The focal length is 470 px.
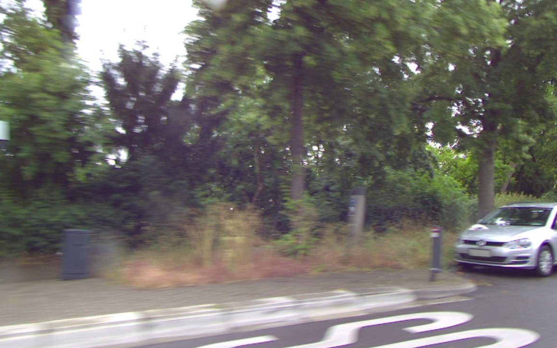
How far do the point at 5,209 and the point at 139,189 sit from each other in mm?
3128

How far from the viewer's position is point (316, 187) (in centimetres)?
1692

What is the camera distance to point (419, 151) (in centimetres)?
2148

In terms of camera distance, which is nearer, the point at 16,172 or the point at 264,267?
the point at 264,267

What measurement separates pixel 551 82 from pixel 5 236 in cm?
1578

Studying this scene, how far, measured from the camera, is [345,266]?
29.1 feet

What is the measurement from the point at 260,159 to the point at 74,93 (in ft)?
28.4

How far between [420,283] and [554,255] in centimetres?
468

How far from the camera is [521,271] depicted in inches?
384

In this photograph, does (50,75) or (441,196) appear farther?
(441,196)

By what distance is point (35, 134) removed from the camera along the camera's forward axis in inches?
393

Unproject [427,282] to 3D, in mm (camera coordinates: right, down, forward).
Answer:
(2323, 1638, 7537)

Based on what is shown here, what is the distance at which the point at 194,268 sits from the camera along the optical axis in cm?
774

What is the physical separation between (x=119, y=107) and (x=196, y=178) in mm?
3227

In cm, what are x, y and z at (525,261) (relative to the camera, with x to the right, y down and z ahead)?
(482, 165, 956)

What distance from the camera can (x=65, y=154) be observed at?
10.9m

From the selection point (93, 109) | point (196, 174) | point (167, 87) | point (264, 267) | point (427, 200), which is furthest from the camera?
point (427, 200)

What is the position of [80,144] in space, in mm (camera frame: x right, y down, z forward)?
(-4962, -704, 11425)

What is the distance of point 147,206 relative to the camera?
37.2ft

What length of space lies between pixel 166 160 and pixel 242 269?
531cm

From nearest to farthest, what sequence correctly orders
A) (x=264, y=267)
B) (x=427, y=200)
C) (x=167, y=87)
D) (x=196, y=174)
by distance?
(x=264, y=267)
(x=167, y=87)
(x=196, y=174)
(x=427, y=200)

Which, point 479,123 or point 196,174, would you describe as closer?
point 196,174

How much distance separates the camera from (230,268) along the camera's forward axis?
7.76m
